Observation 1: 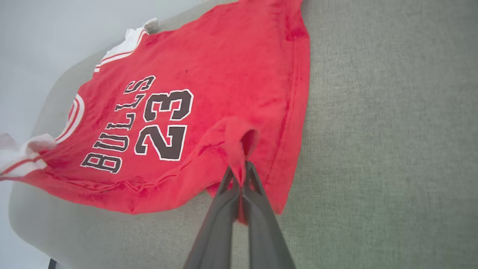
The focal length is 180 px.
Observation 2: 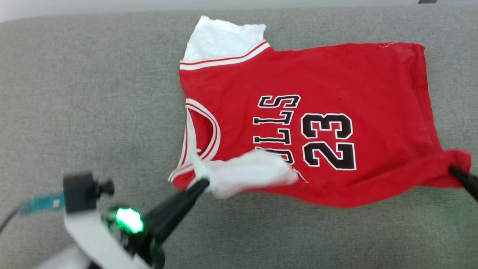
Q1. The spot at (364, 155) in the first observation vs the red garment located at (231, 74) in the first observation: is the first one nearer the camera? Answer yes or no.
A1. Yes

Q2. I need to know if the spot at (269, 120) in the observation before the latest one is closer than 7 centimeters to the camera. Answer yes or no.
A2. No

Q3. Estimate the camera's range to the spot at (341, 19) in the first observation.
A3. About 19.5 centimeters

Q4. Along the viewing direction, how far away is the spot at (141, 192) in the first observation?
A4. About 20.8 centimeters

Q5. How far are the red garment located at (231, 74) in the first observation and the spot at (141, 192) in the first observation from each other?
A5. About 16.9 centimeters

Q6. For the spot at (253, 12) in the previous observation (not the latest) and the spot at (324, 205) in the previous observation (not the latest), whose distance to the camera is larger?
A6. The spot at (253, 12) in the previous observation (not the latest)

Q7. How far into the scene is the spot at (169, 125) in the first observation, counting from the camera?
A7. About 22.5 centimeters

